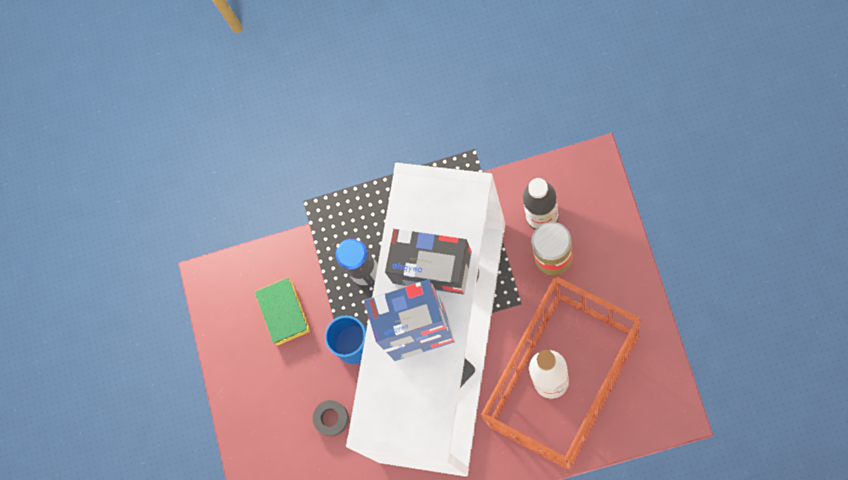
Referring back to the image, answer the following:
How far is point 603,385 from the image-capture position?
1994mm

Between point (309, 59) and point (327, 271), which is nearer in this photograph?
point (327, 271)

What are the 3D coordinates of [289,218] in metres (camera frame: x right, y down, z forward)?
(-0.330, -0.053, 3.061)

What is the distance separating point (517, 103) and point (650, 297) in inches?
39.72

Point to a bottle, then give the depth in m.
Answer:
(540, 203), 2.078 m

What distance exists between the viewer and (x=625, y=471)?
2.802 m

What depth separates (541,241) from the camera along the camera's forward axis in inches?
82.15

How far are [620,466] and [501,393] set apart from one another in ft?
2.779

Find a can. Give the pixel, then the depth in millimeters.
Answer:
[357,261], 2107 millimeters

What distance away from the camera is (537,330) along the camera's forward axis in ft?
7.102

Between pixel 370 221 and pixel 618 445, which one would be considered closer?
pixel 618 445

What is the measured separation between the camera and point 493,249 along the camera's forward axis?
2.203 meters

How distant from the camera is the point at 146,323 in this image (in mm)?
3042

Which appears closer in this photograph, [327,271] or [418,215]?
[418,215]

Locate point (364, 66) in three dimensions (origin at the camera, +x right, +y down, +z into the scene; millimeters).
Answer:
(-150, -436, 3137)

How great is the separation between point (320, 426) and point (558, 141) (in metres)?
1.141

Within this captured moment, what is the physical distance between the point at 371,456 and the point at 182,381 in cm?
110.1

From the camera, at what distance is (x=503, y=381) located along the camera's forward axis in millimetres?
2018

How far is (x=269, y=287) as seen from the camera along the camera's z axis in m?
2.231
